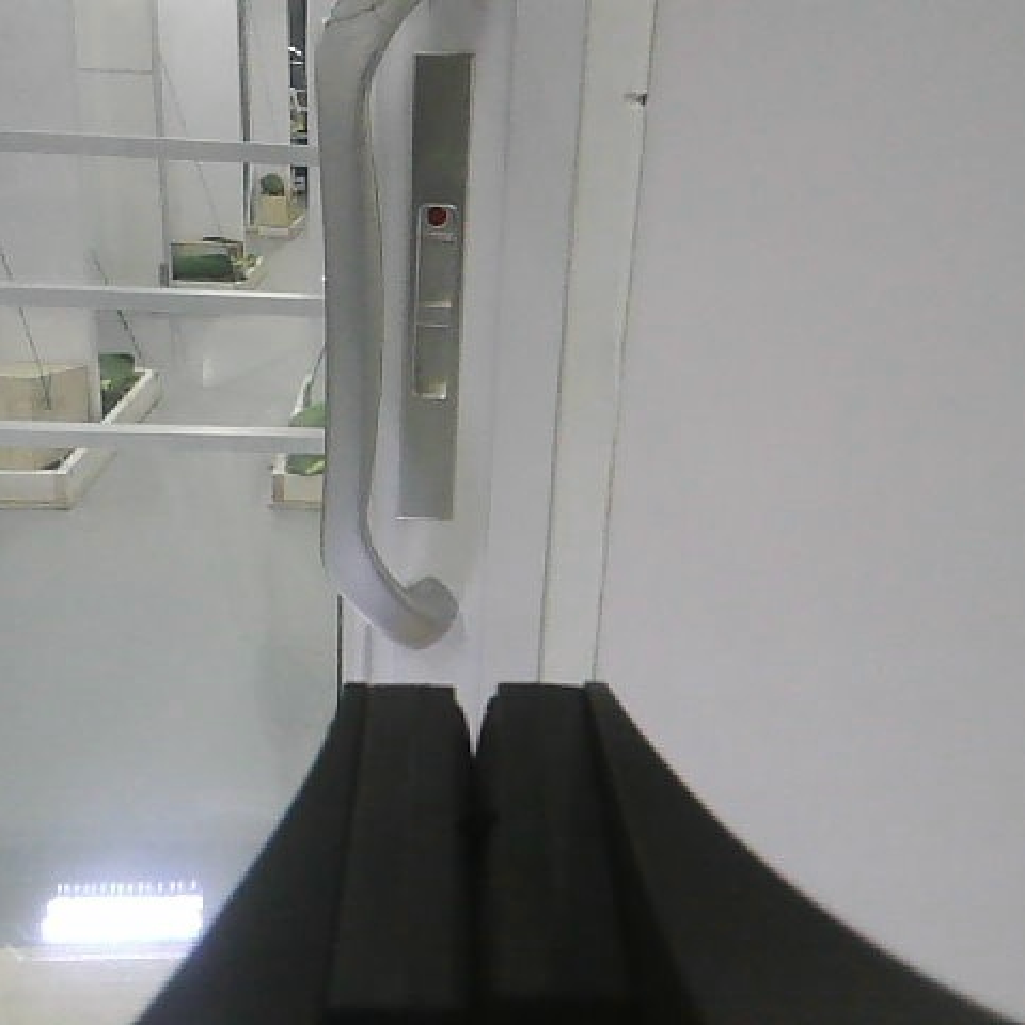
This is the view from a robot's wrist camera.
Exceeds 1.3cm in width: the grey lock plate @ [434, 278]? Yes.
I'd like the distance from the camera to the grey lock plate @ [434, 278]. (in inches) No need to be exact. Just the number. 20
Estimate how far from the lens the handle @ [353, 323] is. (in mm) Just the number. 439
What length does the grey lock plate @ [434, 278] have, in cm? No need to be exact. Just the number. 22
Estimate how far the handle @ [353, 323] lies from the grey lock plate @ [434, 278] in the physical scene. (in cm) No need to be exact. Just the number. 7
